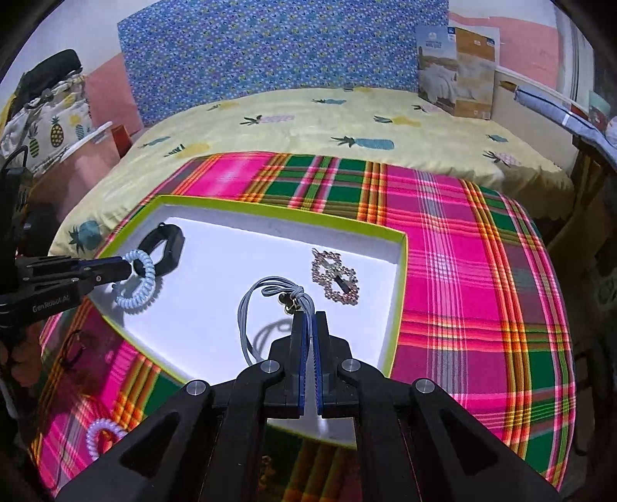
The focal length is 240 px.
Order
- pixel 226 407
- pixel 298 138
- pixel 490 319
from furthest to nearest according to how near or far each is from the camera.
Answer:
pixel 298 138 > pixel 490 319 > pixel 226 407

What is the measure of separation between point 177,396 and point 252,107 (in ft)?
3.779

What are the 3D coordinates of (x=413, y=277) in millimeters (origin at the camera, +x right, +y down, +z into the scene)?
(88, 15, 183)

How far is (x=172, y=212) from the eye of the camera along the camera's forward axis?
0.257m

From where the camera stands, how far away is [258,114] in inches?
32.43

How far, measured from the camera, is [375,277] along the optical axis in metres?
0.185

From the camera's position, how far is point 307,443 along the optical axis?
10.9cm

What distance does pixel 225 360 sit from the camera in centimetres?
14.6

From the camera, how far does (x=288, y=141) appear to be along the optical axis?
22.72 inches

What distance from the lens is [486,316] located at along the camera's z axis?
150mm

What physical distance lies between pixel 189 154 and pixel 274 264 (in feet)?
1.968

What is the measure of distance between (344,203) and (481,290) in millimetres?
167

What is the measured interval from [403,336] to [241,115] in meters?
1.008

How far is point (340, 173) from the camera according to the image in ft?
0.971

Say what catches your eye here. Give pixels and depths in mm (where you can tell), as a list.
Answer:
- lilac coil band (96, 429)
- grey cord necklace (247, 321)
- black wristband (164, 246)
- beaded bracelet (336, 279)
- thin dark band (73, 347)
- shallow tray (270, 209): 206 mm

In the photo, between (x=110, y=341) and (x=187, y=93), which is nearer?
(x=110, y=341)

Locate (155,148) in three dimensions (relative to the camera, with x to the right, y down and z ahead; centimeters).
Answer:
(-59.2, -43.3, 71.6)

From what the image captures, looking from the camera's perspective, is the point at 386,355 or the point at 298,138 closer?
the point at 386,355
